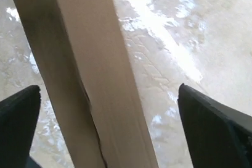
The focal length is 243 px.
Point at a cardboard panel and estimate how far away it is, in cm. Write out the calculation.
Location: (93, 63)
Edges: (41, 73), (126, 49)
Apparent size = √((126 − 41)² + (73 − 49)²) = 88 px
Actual size ≈ 5.1 cm
Distance = focal length × actual size / apparent size = 243 × 5.1 / 88 = 14.1 cm
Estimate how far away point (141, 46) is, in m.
0.23
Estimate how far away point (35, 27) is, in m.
0.14
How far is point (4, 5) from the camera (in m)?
0.22
